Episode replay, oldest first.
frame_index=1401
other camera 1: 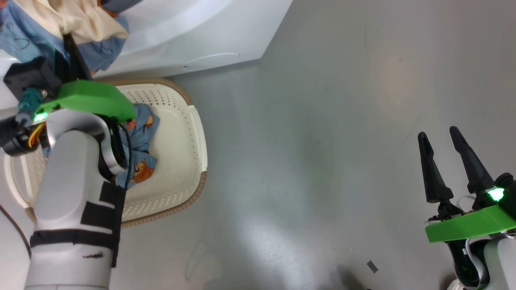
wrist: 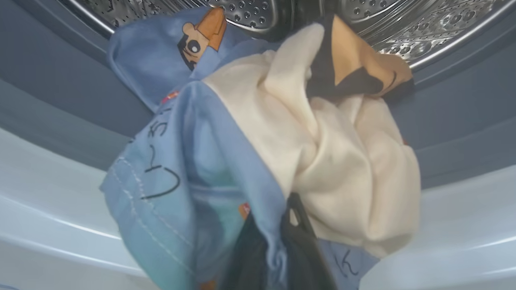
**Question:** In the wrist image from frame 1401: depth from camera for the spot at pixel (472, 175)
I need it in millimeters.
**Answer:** Approx. 91 millimeters

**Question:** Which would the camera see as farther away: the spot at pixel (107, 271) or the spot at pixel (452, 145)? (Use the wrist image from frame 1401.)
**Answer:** The spot at pixel (107, 271)

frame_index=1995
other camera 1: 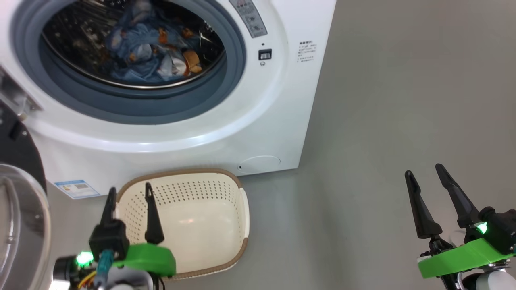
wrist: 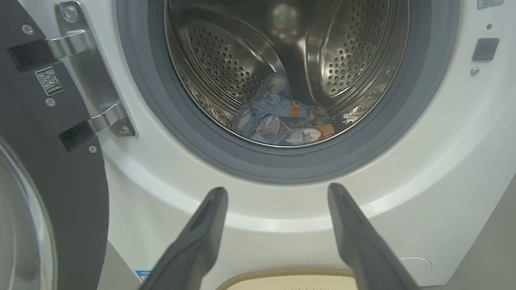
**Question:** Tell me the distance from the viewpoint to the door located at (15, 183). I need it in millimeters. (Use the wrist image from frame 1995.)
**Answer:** Approx. 150 millimeters

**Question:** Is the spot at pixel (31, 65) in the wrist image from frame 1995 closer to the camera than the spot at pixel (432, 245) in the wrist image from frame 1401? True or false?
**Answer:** False

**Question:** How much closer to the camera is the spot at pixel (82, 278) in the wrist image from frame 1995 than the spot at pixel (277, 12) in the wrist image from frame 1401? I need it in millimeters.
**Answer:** 136 millimeters

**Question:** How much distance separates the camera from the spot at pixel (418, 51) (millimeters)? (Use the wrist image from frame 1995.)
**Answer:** Approx. 249 millimeters

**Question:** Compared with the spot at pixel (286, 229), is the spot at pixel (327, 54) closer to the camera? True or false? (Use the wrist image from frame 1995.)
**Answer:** False

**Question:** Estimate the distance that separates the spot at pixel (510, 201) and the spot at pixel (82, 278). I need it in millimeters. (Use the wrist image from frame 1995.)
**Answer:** Approx. 901 millimeters

